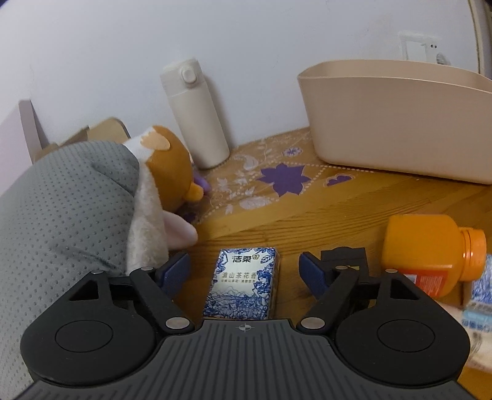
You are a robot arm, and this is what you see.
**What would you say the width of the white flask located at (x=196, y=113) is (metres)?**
0.063

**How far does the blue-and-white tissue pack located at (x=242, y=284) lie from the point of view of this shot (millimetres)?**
160

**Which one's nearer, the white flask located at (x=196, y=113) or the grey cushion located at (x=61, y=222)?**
grey cushion

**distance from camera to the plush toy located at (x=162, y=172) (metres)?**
0.245

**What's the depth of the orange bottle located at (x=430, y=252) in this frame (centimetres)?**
10.8

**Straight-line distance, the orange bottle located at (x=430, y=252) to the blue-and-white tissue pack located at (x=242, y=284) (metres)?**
0.131

